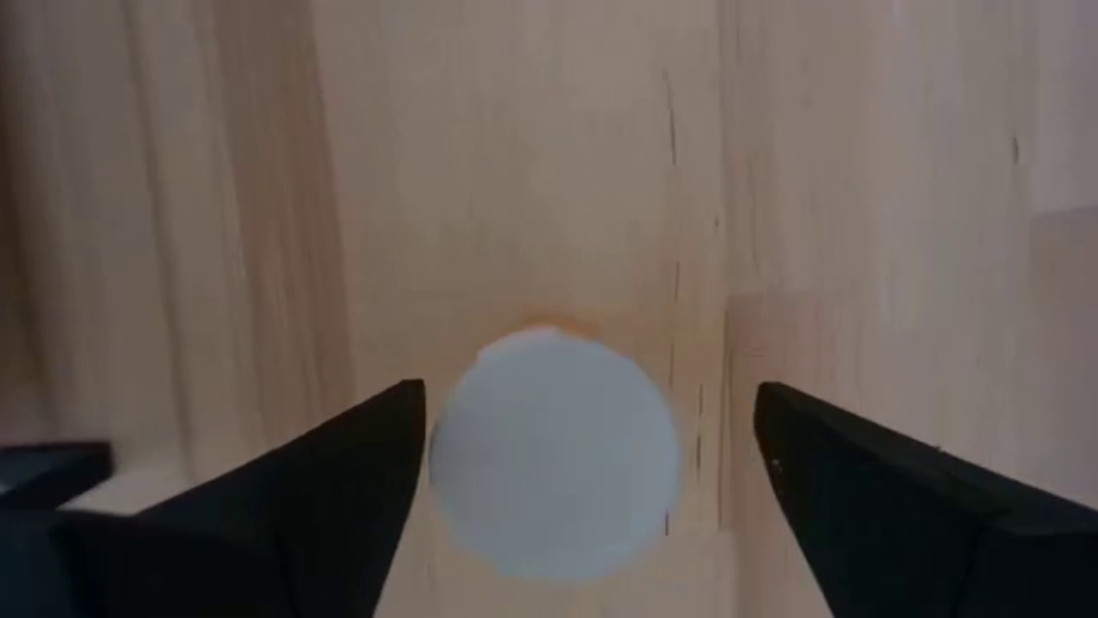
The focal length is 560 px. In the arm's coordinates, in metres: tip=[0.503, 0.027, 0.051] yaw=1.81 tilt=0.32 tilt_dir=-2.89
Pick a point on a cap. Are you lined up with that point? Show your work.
Cap: at (553, 455)
Spot straight below the gripper: (603, 411)
Offset right in the image ≈ -0.009 m
Offset up in the image ≈ -0.004 m
Image right, in the arm's axes = (cos(yaw), sin(yaw)) = (cos(1.81), sin(1.81)) = (-0.237, 0.972)
Image up, in the arm's axes = (-sin(yaw), cos(yaw)) = (-0.972, -0.237)
Move = offset right × image right + offset up × image up = -0.009 × (-0.237, 0.972) + (-0.004) × (-0.972, -0.237) = (0.006, -0.008) m
Target = tip + move = (0.503, 0.027) + (0.006, -0.008) = (0.509, 0.019) m
Distance to move = √(0.006² + (-0.008)²) = 0.010 m
Lined up (within 0.02 m)? 0.010 < 0.02, so yes
